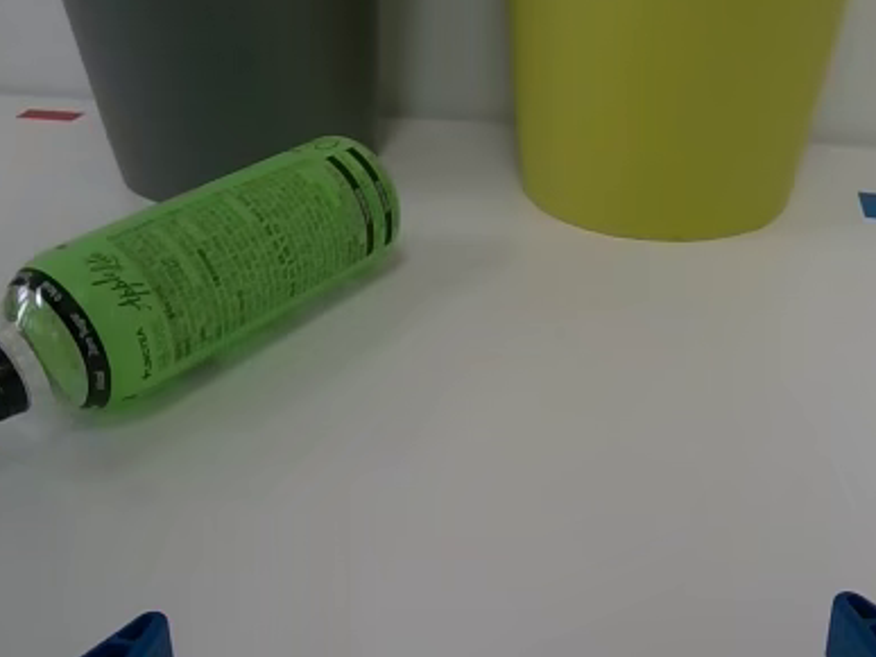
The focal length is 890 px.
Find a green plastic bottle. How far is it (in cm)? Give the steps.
Pixel: (143, 302)
Edges: (137, 213), (199, 361)
Span in the image = √((199 − 137)² + (361 − 213)²) = 160 px
Actual span ≈ 6.1 cm
Depth = focal length × actual span / span in the image = 890 × 6.1 / 160 = 33.9 cm
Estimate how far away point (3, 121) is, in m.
0.63
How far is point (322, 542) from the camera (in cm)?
28.6
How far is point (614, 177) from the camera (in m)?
0.46
